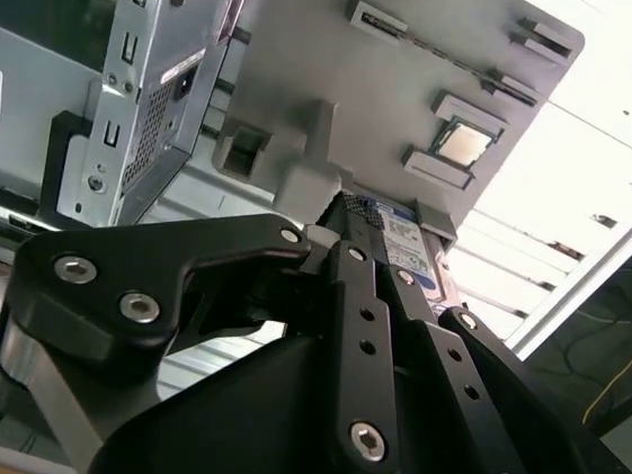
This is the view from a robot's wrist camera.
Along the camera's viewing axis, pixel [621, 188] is 14.6 inches out.
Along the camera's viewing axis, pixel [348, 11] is 12.1 inches out.
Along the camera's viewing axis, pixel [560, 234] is 15.6 inches out.
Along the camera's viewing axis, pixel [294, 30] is 12.5 inches out.
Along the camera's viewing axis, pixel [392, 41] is 11.7 inches out.
